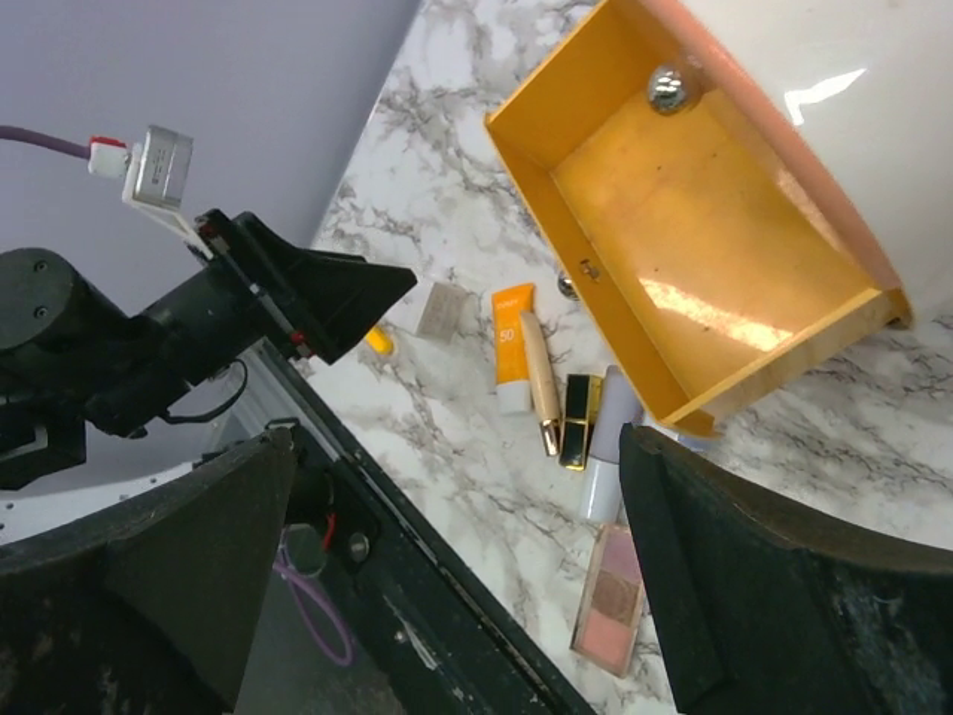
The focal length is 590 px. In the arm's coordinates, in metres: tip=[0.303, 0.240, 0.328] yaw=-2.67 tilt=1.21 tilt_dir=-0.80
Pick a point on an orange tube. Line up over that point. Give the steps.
Orange tube: at (511, 301)
Where the gripper would land: (766, 475)
Gap right in the picture ≈ -0.192 m
Gap up in the picture ≈ 0.162 m
Picture right, in the arm's axes = (cos(yaw), sin(yaw)) = (cos(-2.67), sin(-2.67)) = (-0.891, -0.454)
Picture up, in the arm's axes = (-sin(yaw), cos(yaw)) = (0.454, -0.891)
Move = gap right × picture right + gap up × picture up = -0.192 × (-0.891, -0.454) + 0.162 × (0.454, -0.891) = (0.245, -0.057) m
Target = tip + move = (0.303, 0.240) + (0.245, -0.057) = (0.548, 0.183) m
Length of the move = √(0.245² + (-0.057)²) = 0.252 m
Lined up before moving (within 0.02 m)? 0.252 ≥ 0.02, so no
